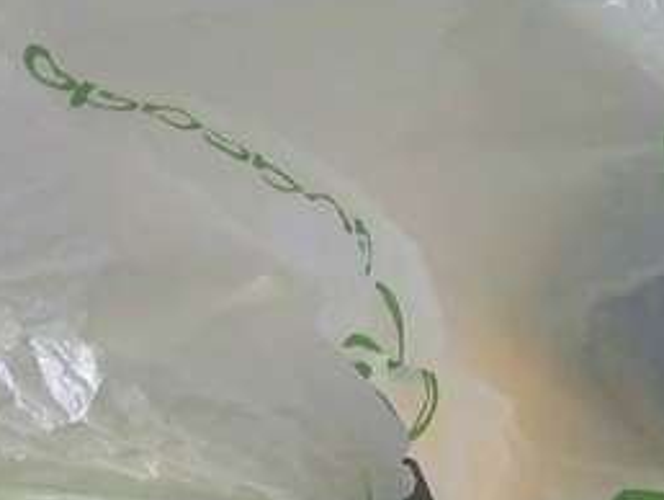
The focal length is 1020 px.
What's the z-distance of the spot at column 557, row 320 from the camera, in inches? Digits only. 9.3
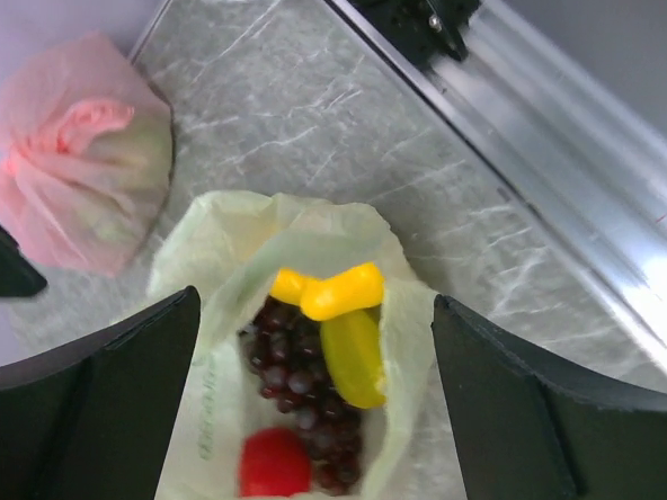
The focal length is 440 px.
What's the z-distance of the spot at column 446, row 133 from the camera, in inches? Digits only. 14.4
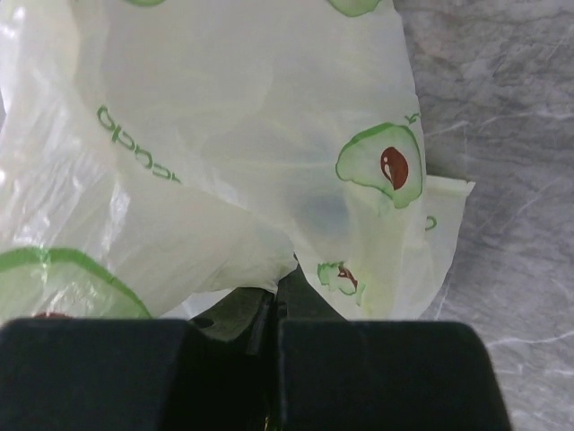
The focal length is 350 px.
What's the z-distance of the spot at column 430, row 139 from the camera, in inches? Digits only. 8.6
